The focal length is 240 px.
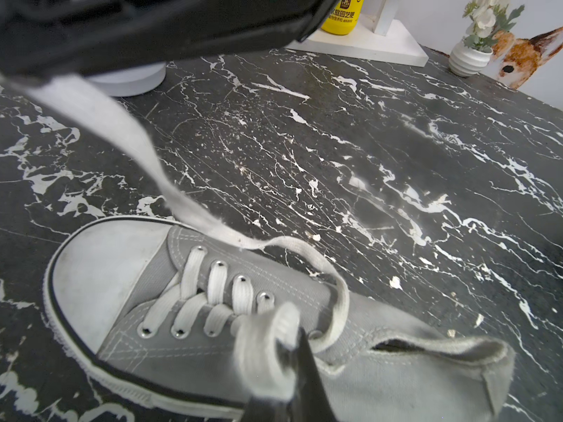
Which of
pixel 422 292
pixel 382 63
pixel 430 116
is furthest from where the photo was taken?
pixel 382 63

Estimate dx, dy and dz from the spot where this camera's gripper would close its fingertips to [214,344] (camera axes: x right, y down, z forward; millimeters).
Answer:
(-37, 14, 25)

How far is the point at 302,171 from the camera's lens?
243 mm

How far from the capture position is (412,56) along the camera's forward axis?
0.40 meters

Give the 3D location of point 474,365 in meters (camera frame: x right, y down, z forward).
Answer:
(0.095, 0.071, 0.113)

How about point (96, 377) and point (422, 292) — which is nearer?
point (96, 377)

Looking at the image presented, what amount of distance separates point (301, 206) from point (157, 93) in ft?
0.69

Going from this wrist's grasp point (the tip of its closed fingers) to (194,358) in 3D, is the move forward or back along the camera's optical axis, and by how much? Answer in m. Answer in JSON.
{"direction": "forward", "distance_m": 0.025}

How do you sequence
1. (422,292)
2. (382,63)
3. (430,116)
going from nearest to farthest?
(422,292) < (430,116) < (382,63)

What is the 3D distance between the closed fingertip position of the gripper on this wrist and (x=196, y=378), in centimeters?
6.0

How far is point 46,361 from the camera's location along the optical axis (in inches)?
5.53

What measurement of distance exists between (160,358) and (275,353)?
0.252 ft

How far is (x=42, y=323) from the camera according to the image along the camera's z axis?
14.9cm

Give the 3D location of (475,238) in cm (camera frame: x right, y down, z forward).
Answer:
(19.4, 2.6, 22.8)

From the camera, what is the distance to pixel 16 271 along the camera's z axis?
162 millimetres

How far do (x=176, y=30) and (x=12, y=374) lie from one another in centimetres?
19.0

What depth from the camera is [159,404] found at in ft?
0.41

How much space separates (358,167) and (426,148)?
0.358 feet

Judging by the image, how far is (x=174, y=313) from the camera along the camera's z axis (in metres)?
0.12

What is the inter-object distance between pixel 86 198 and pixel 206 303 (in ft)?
0.49

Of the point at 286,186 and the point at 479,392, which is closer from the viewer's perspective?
the point at 479,392

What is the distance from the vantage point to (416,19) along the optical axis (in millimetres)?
467

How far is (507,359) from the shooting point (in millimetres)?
108

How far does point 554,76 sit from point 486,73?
105mm

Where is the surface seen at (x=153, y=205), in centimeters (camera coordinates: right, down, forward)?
(-10.5, -0.4, 20.0)

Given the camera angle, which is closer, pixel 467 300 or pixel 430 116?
pixel 467 300

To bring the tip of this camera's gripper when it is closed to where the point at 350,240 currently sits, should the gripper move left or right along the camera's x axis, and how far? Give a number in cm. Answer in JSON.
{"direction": "right", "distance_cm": 5.7}
